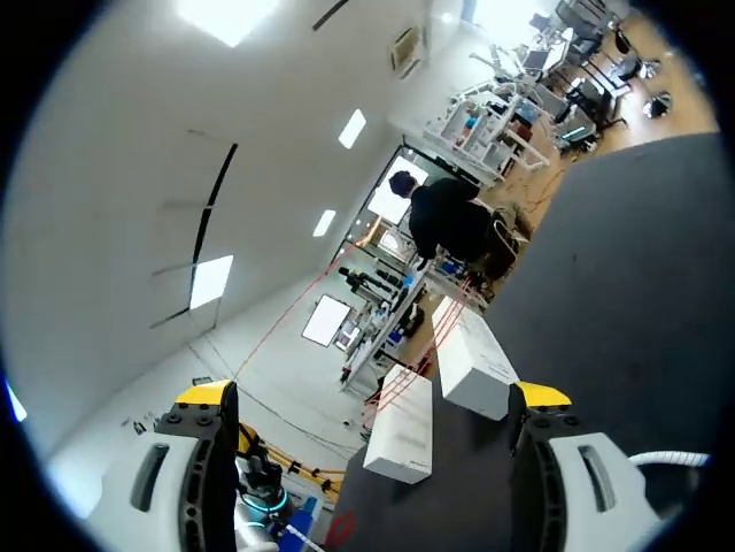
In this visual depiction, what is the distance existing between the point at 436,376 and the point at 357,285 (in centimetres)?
383.4

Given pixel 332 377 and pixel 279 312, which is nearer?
pixel 332 377

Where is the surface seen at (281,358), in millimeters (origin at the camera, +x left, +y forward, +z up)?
(1322, 3199, -1106)

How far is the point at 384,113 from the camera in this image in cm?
374.9

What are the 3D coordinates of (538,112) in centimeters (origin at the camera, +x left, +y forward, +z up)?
(-328.3, 308.2, 337.6)

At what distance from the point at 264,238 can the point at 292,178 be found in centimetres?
90.3

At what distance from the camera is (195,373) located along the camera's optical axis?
6.926ft

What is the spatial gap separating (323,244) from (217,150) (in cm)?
412.6

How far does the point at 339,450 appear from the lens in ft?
7.526

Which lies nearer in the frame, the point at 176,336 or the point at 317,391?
the point at 176,336

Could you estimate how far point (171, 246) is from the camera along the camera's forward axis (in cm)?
150.8

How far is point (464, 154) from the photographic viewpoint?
384.3cm

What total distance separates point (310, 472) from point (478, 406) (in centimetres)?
217.9

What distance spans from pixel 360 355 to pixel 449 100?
483.5 cm

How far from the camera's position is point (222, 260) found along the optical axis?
7.703 ft

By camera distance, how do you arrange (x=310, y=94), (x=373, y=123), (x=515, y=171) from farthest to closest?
1. (x=373, y=123)
2. (x=515, y=171)
3. (x=310, y=94)

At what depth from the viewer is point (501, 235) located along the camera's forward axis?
1.278m

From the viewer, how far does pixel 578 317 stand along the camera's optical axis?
242mm

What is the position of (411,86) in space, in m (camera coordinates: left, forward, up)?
(-0.771, 3.693, 3.934)

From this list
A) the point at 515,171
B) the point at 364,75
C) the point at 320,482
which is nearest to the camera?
the point at 320,482

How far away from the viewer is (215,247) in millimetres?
2156

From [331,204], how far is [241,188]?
8.706ft

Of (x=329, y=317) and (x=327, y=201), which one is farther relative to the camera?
(x=327, y=201)
